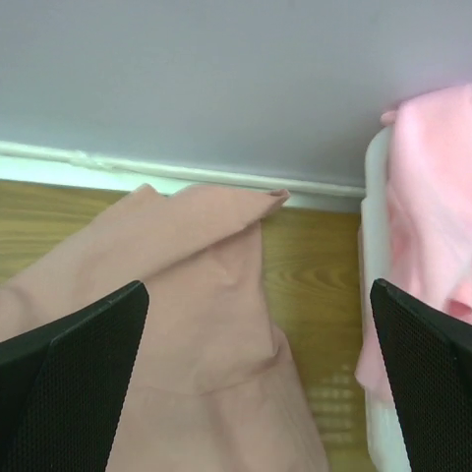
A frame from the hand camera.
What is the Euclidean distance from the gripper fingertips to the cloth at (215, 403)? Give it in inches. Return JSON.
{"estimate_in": 6.4}
